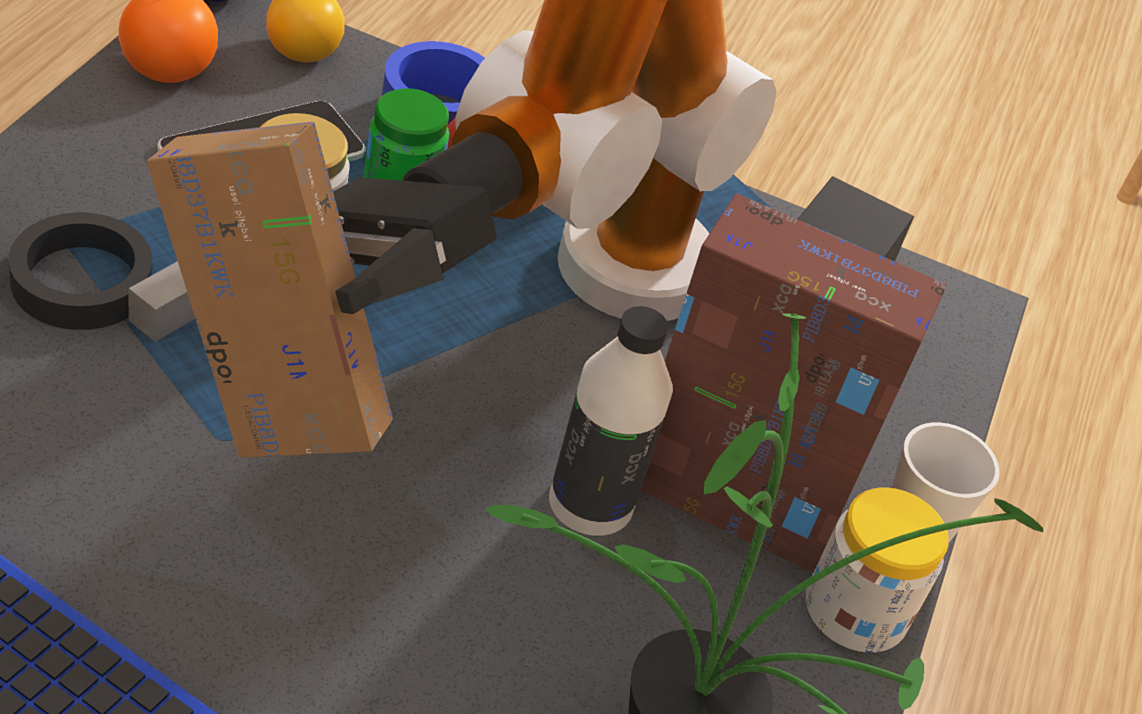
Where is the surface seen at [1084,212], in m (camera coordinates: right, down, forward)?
(0.815, -0.229, 2.622)

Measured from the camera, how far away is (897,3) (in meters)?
2.97

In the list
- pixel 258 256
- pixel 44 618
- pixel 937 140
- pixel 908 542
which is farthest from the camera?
pixel 937 140

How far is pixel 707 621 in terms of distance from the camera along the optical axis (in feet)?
3.64

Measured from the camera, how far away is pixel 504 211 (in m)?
1.09

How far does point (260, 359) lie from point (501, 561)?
257mm

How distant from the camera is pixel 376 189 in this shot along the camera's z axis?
1021 mm

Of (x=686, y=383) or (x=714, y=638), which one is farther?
(x=686, y=383)

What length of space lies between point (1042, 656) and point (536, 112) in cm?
119.3

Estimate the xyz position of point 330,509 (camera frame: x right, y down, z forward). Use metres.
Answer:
(-0.162, 0.103, 1.117)

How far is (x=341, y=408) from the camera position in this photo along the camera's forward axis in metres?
0.94

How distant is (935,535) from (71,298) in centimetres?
62.1

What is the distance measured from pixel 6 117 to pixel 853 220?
4.692ft

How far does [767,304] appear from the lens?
102.7cm

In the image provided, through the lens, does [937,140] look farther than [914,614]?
Yes

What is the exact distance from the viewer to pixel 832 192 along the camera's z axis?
53.16 inches

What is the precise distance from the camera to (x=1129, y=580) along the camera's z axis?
6.832 ft
